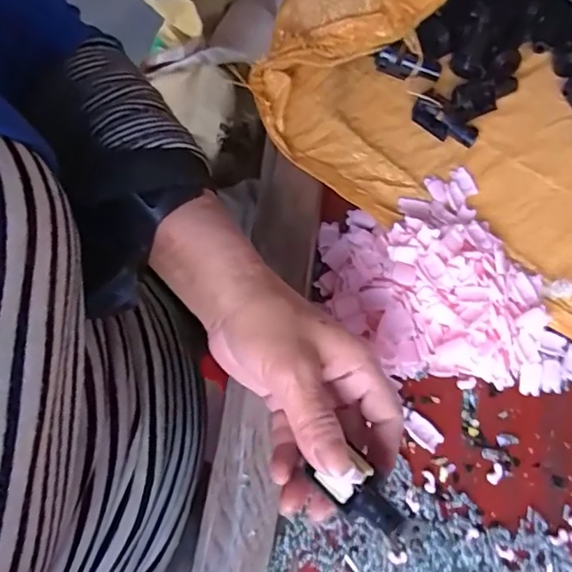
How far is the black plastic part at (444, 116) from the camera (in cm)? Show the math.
Edges: (415, 99), (473, 144)
True span ≈ 5.6 cm
Apparent span = √((473 − 415)² + (144 − 99)²) = 73 px
Focal length ≈ 520 px
Distance from the camera = focal length × true span / apparent span = 520 × 5.6 / 73 = 39.9 cm
